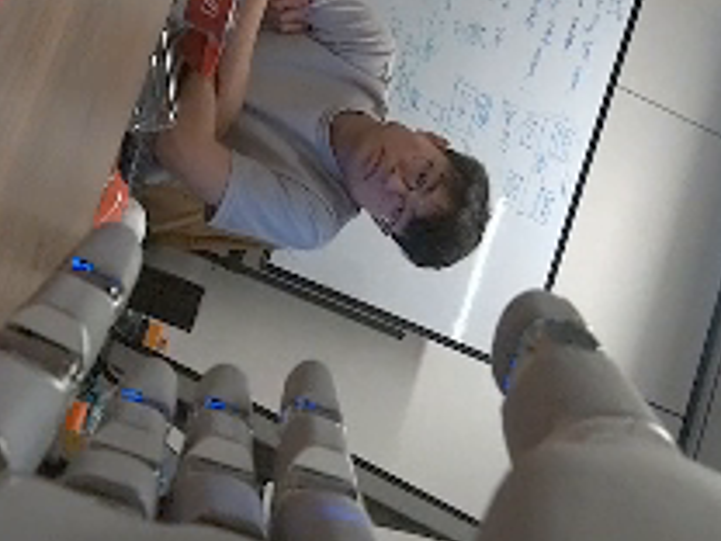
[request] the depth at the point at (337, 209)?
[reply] around 1.36 m
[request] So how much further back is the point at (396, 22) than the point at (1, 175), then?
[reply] around 1.74 m
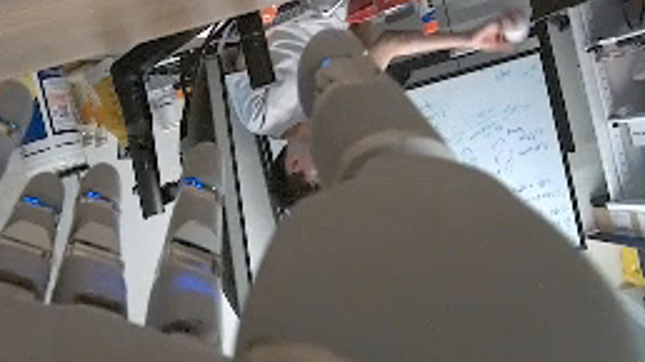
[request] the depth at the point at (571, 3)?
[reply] around 1.05 m
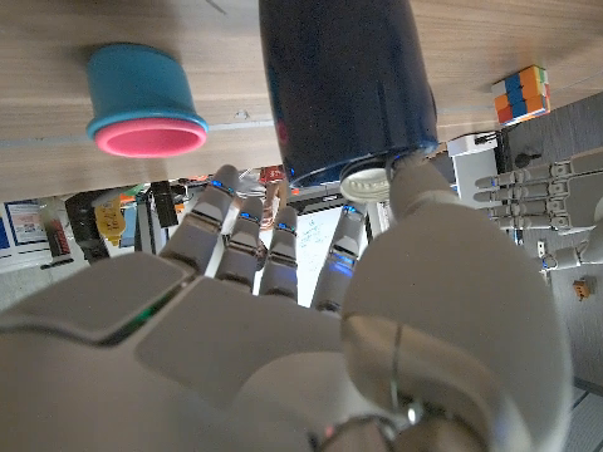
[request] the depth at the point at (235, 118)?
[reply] around 0.33 m
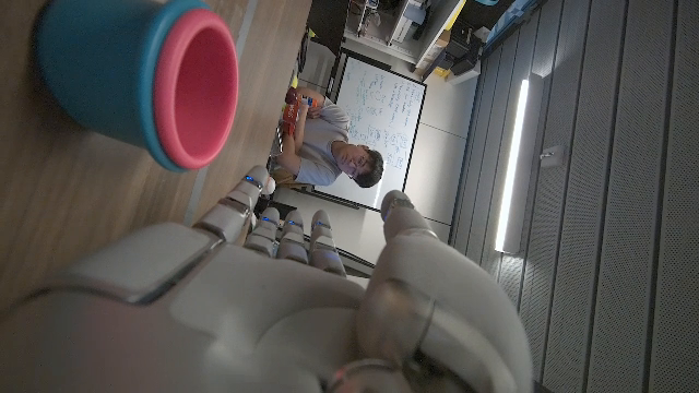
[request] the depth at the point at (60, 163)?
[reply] around 0.11 m
